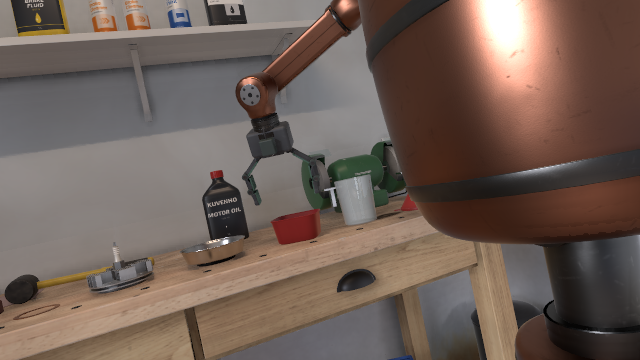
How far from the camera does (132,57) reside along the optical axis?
46.85 inches

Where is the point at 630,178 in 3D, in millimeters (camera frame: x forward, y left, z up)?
(299, -233, 1)

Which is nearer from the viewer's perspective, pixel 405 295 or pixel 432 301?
pixel 405 295

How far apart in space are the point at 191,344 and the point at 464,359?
1.309 meters

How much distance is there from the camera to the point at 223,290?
2.557ft

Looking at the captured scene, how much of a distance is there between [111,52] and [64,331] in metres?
0.822

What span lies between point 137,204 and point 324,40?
84.6 cm

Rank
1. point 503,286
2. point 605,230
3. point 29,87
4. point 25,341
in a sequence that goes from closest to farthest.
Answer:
point 605,230
point 25,341
point 503,286
point 29,87

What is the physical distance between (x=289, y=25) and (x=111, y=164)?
2.386ft

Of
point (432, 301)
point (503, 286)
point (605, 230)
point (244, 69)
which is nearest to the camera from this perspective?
point (605, 230)

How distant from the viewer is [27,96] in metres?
1.213

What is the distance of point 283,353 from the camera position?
4.728 ft

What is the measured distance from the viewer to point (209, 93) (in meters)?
1.408

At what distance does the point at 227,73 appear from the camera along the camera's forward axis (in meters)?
1.435

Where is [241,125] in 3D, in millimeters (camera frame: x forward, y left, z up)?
(1441, 285, 198)

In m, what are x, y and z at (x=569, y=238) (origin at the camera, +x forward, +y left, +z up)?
(0.341, -0.214, -0.050)

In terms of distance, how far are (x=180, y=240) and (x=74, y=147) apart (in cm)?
43.9

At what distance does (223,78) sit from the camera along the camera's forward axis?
4.688 ft

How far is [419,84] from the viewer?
15.31 inches

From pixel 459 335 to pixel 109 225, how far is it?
1451 mm

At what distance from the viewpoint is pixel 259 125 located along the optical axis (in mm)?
884

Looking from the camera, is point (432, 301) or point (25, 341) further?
point (432, 301)

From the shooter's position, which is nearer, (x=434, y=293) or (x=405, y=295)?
(x=405, y=295)
